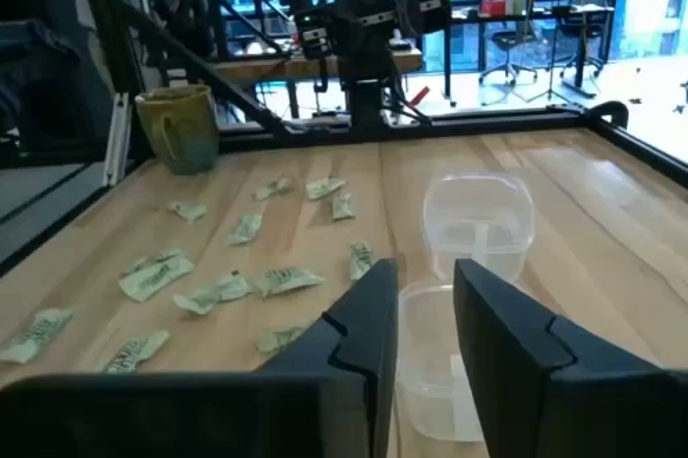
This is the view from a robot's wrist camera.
How far is the green-and-white packet located at [51, 318] from where the fingertips are? In cm, please. Number only.
Answer: 38.0
